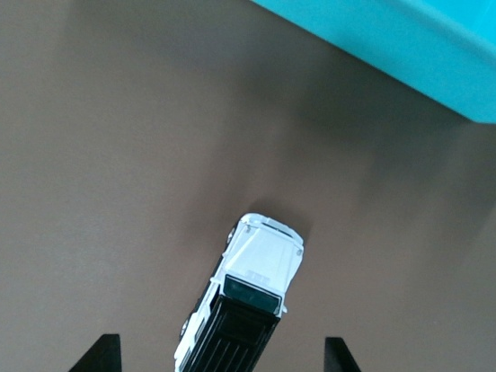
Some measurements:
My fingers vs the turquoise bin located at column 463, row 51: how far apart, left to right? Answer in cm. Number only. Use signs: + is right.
+11
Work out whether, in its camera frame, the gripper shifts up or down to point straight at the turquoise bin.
up
